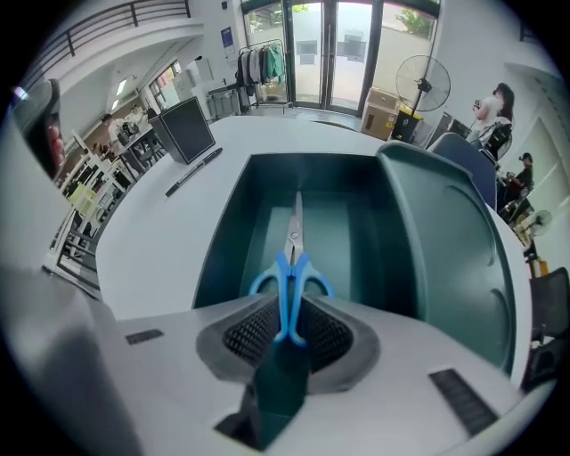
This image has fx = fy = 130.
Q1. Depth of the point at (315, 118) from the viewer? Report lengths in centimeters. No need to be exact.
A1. about 222 centimeters

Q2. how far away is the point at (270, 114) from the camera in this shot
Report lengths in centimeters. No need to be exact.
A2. about 245 centimeters

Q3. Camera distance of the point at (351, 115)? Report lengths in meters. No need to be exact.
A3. about 2.32 meters

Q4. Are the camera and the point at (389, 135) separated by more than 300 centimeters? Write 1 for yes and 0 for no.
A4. 0

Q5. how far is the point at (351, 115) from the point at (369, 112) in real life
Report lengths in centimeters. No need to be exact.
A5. about 102 centimeters

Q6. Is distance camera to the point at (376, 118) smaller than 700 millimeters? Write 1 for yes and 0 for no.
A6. 0

